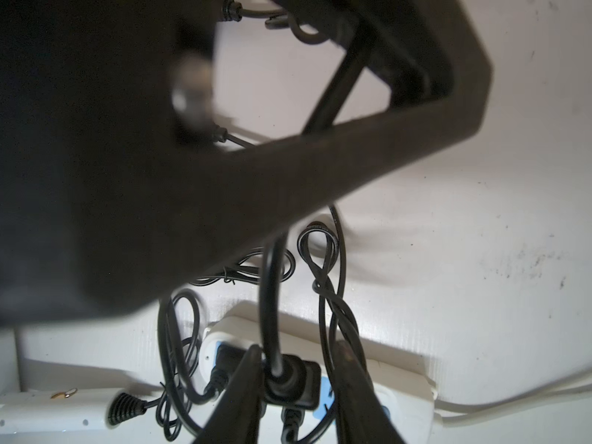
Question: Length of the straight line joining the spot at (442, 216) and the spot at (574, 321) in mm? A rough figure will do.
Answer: 118 mm

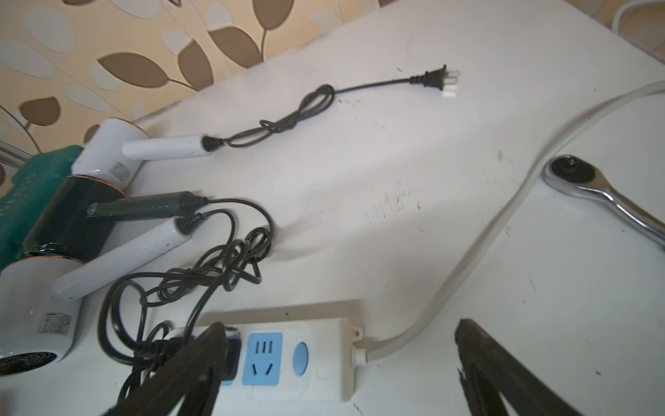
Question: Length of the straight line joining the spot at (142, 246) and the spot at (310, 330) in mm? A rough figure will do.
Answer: 260 mm

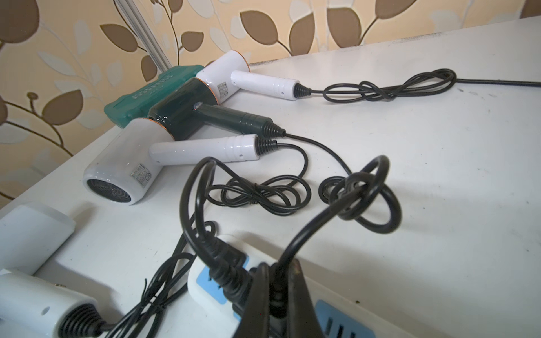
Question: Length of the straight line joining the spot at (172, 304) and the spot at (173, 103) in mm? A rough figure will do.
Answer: 288 mm

